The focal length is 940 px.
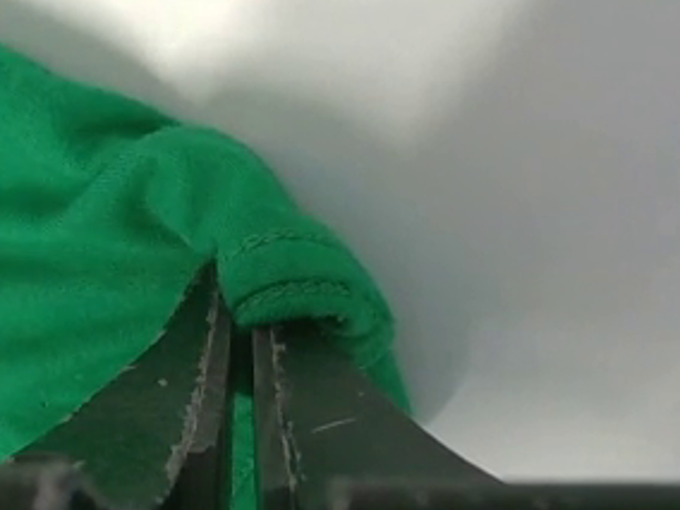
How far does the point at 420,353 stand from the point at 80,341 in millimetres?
59

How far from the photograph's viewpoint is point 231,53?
0.153m

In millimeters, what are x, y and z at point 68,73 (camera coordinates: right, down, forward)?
(-47, -33, 164)

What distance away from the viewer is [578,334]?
15.5 cm

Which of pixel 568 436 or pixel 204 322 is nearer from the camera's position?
pixel 204 322

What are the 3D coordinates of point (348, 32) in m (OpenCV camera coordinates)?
(0.002, -0.035, 0.146)

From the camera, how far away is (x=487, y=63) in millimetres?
142

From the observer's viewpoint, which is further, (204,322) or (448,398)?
(448,398)

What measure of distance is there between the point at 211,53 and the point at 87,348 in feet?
0.183

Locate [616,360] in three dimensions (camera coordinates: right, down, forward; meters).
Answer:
(0.044, 0.016, 0.154)

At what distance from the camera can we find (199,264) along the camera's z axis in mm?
159

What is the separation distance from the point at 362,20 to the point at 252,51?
1.9 centimetres

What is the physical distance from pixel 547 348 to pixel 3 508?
0.426ft

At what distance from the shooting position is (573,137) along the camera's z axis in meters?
0.143

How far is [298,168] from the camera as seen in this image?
158 millimetres

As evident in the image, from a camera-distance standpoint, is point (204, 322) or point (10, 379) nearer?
point (204, 322)

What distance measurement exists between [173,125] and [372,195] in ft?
0.115

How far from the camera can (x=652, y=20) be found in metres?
0.134

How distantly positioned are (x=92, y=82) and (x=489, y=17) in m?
0.069

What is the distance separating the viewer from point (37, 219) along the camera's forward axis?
0.522 ft

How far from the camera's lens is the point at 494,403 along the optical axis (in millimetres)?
164
